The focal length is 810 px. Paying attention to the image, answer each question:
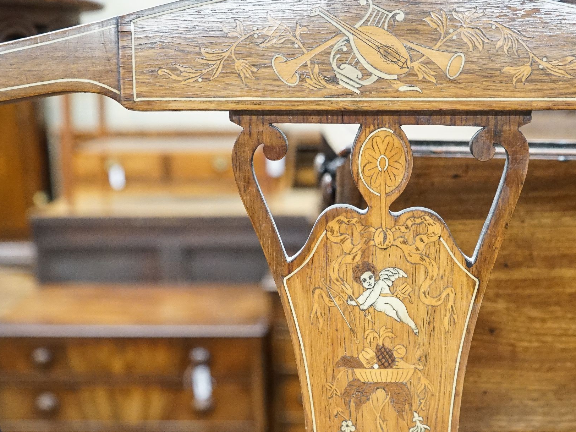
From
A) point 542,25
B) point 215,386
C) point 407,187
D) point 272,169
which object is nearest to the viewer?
point 542,25

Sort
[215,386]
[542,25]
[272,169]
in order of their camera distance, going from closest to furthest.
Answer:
[542,25] < [215,386] < [272,169]

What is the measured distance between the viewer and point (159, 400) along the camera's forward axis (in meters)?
2.42

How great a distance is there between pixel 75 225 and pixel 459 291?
97.1 inches

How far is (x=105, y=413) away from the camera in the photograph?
2.44 metres

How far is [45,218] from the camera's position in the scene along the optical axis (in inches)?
111

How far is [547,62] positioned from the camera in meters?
0.49

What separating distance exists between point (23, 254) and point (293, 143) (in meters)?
1.42

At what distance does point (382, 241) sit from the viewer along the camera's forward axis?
529 millimetres

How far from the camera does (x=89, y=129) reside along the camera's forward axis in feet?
12.0

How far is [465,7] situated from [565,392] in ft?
1.71

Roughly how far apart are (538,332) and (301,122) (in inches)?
17.9

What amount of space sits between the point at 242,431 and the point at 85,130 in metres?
1.71

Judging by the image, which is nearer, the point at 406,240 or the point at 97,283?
the point at 406,240

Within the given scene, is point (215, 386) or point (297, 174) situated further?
point (297, 174)

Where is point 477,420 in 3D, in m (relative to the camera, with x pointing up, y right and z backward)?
(-0.22, 0.20, -0.85)

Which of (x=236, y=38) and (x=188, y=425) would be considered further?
(x=188, y=425)

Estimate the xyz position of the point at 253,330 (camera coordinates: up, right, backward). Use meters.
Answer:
(-0.33, -0.10, -2.36)

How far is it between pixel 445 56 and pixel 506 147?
7 cm

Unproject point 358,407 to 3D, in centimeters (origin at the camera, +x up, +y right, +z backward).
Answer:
(-13, 5, -55)

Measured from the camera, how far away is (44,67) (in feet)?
1.72

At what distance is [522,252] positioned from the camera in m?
0.85

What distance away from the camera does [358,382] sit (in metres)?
0.55
